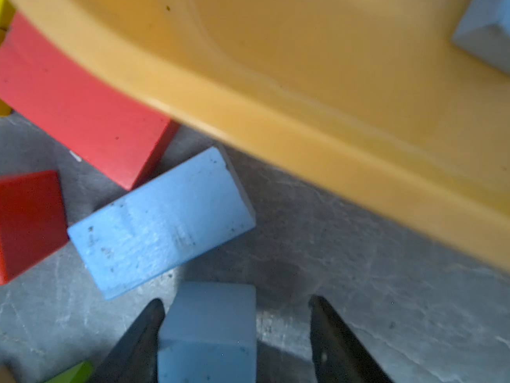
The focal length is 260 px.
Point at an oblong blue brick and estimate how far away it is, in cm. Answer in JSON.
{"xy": [159, 221], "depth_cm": 8.8}
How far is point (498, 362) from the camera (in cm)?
10.2
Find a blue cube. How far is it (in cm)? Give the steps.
Location: (207, 333)
Edge pixels: (158, 339), (256, 339)
Size in pixels = 256 - 158 = 98 px
Physical size ≈ 2.9 cm
Distance = focal length * physical size / size in pixels = 260 * 2.9 / 98 = 7.7 cm
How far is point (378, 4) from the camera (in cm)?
8.7
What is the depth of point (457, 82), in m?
0.088
